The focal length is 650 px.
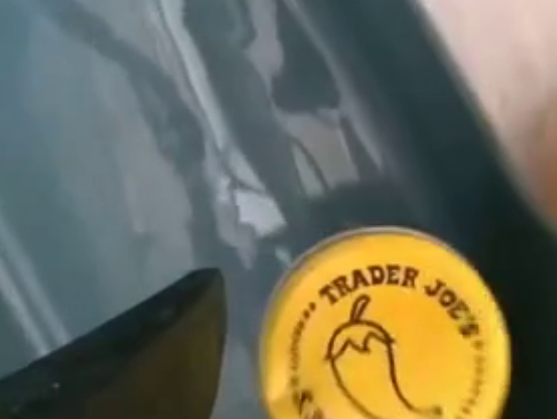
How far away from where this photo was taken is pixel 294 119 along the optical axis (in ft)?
0.769

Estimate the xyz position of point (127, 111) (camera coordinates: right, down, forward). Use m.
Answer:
(-0.054, -0.035, 0.243)

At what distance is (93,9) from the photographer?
24.5 cm

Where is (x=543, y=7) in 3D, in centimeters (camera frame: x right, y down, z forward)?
(9.6, -7.3, 22.4)

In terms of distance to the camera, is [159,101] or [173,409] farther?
[159,101]

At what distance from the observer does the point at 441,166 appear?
21.8 cm

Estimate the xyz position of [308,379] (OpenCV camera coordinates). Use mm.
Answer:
(6, 31, 122)

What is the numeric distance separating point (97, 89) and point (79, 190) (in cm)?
3.7

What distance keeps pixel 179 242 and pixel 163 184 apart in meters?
0.022

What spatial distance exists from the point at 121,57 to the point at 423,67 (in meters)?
0.109

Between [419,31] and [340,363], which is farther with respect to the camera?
[419,31]

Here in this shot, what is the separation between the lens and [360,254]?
0.122 meters

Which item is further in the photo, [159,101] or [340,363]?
[159,101]

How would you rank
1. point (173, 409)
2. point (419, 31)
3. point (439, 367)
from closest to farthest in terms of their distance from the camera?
point (173, 409)
point (439, 367)
point (419, 31)

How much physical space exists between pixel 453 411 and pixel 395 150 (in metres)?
0.124

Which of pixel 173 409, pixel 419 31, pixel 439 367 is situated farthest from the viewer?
pixel 419 31

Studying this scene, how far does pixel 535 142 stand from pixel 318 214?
0.268ft

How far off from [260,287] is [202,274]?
0.416 ft

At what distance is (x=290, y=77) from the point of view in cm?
23.5

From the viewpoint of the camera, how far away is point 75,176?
245mm

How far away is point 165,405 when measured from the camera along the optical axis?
85 mm

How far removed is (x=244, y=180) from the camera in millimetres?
236

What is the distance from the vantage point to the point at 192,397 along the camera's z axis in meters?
0.094
